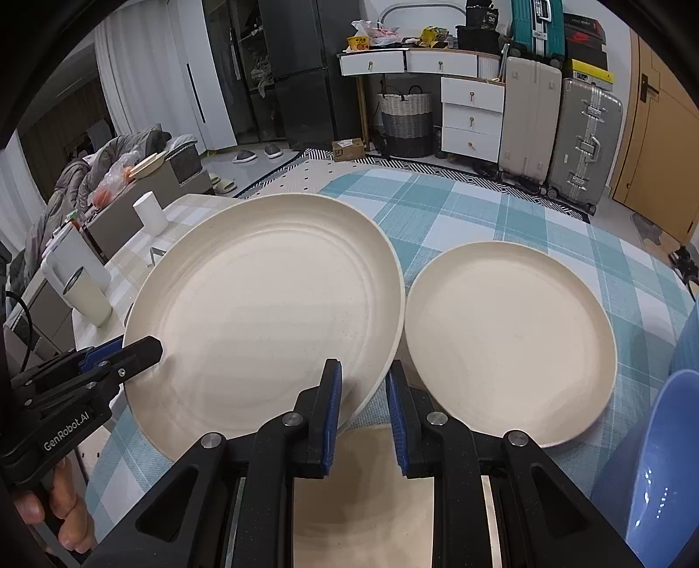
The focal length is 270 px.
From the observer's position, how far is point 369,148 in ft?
6.05

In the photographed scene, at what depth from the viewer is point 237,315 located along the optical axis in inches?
7.12

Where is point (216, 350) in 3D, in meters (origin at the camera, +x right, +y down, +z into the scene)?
(-0.104, 0.035, 0.168)

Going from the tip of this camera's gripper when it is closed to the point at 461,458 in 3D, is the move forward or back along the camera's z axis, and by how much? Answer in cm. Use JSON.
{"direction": "back", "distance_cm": 7.2}

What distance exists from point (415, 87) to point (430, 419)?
7.128 ft

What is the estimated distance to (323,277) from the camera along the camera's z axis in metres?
0.18

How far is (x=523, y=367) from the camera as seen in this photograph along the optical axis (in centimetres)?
20.0

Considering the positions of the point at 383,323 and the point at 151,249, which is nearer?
the point at 383,323

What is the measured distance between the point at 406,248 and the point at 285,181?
163.2 centimetres

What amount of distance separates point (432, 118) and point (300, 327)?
75.53 inches

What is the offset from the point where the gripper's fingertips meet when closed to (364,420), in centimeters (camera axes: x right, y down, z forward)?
(0.0, 5.7, 6.5)

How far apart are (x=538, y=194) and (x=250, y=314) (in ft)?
5.66

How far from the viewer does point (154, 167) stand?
764 millimetres

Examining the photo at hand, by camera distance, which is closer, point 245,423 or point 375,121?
point 245,423

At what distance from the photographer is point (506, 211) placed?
13.74 inches

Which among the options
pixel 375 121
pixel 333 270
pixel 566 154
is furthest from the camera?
pixel 375 121

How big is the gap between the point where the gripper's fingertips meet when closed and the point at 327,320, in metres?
0.05

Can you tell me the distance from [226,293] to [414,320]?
6.17 inches

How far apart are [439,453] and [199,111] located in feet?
12.27

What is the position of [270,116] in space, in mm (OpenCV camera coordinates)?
(-865, -1732, 1982)

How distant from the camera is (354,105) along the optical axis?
1.63 m

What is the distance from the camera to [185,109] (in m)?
2.06

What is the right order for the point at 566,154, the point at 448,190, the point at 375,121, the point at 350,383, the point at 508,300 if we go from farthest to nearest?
the point at 375,121 > the point at 566,154 > the point at 448,190 > the point at 508,300 > the point at 350,383

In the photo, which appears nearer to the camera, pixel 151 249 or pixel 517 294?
pixel 517 294

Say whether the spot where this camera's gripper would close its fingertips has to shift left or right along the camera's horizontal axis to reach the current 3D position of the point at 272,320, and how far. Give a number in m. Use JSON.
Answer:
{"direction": "left", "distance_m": 0.062}

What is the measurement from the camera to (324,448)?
0.219 ft

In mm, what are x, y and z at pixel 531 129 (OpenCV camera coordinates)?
(961, -974, 1068)
